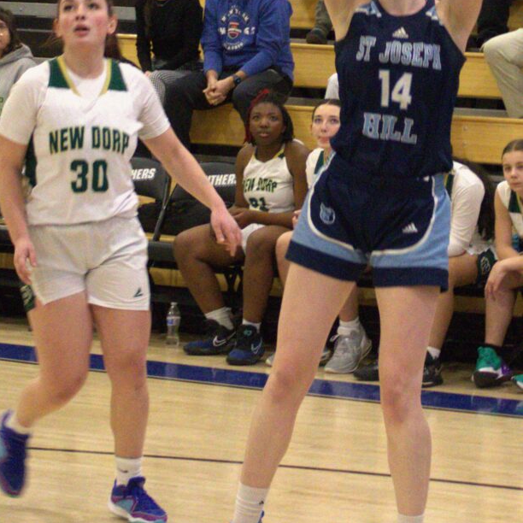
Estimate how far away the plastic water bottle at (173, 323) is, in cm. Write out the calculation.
Edges: (173, 301), (172, 345)
Physical size ≈ 23.4 cm
Size in pixels = sqrt((173 - 172)^2 + (345 - 301)^2) = 44 px
Focal length ≈ 2100 px
Distance = focal length * physical size / size in pixels = 2100 * 23.4 / 44 = 1116.8 cm
